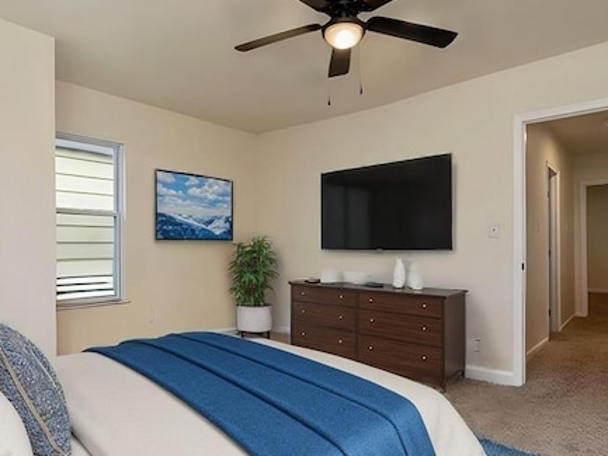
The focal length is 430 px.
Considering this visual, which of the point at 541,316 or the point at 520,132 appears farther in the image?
the point at 541,316

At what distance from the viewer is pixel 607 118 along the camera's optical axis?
481cm

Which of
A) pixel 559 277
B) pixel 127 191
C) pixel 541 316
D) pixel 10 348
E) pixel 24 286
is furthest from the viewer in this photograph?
pixel 559 277

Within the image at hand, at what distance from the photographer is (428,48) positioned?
3122mm

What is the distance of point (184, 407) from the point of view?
4.30 ft

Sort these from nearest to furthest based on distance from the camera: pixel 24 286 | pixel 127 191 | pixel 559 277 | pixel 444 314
pixel 24 286
pixel 444 314
pixel 127 191
pixel 559 277

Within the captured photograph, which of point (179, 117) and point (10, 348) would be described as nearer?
point (10, 348)

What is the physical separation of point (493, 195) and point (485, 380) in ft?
4.96

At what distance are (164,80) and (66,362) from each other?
260 cm

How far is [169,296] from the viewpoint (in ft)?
14.1

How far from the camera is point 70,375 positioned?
1.61 metres

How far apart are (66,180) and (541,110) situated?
12.9ft

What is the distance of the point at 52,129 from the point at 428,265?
128 inches

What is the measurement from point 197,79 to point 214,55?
0.49m

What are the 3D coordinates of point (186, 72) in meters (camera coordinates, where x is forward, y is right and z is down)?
(3.44, -0.97, -1.26)

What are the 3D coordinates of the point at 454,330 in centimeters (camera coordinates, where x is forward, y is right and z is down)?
(340, 116, 81)

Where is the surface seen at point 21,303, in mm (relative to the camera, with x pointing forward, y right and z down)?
(2618, -1851, 497)

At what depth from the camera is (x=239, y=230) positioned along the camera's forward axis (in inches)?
200

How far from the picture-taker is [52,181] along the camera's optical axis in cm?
282

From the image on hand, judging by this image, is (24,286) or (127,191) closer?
(24,286)

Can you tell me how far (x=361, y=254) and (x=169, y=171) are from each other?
85.3 inches

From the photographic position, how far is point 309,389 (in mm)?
1458

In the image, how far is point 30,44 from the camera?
8.96 feet
